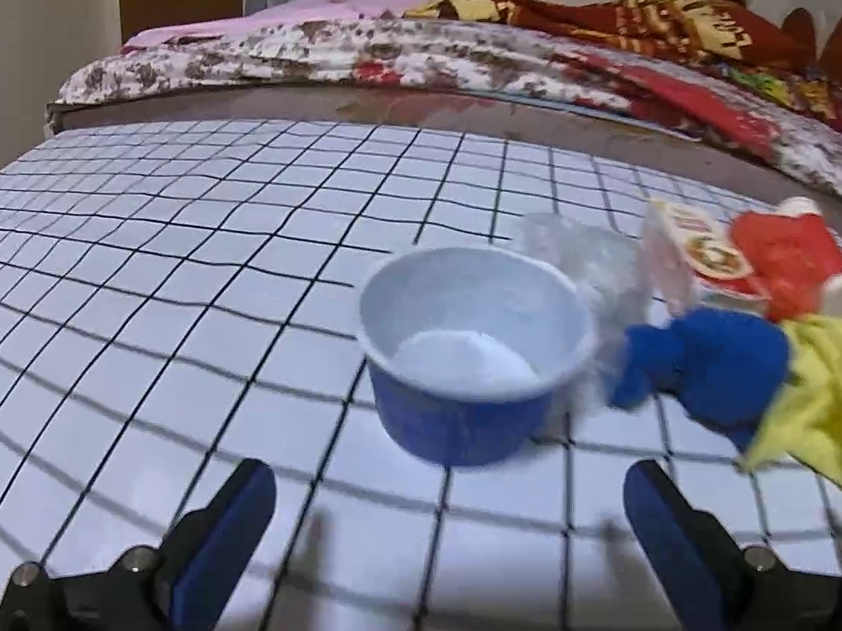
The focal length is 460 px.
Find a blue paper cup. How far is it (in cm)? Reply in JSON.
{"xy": [472, 337], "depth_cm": 20.6}
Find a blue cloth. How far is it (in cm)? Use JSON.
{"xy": [723, 361], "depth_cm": 16.4}
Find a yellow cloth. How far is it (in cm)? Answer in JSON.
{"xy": [830, 418], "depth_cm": 15.4}
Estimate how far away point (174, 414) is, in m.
0.165
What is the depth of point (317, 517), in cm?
14.2
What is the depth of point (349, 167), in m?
0.358
